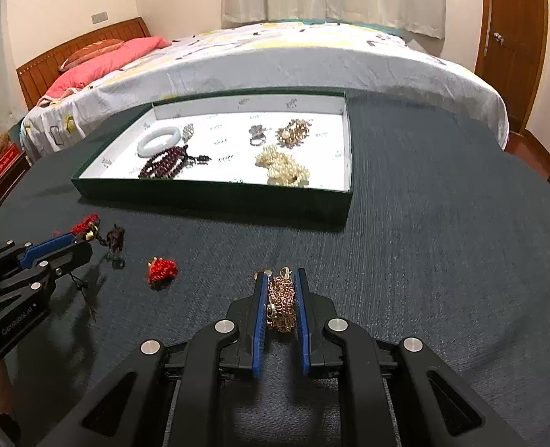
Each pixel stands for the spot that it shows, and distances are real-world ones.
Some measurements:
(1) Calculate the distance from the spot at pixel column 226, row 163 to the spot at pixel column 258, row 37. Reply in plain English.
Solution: Measured point to point, the spot at pixel column 226, row 163 and the spot at pixel column 258, row 37 are 72.1 centimetres apart.
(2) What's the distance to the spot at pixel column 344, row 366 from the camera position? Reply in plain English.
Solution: In this image, the depth of the spot at pixel column 344, row 366 is roughly 5.9 centimetres.
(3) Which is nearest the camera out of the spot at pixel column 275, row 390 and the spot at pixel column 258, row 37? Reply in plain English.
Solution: Between the spot at pixel column 275, row 390 and the spot at pixel column 258, row 37, the one that comes first in depth is the spot at pixel column 275, row 390.
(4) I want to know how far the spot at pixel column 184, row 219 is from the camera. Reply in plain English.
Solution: The z-distance from the camera to the spot at pixel column 184, row 219 is 20.9 centimetres.
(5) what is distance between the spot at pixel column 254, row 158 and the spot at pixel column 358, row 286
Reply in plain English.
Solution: The spot at pixel column 254, row 158 and the spot at pixel column 358, row 286 sit about 17.2 centimetres from each other.
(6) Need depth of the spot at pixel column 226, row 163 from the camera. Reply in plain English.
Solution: The spot at pixel column 226, row 163 sits 25.6 centimetres from the camera.
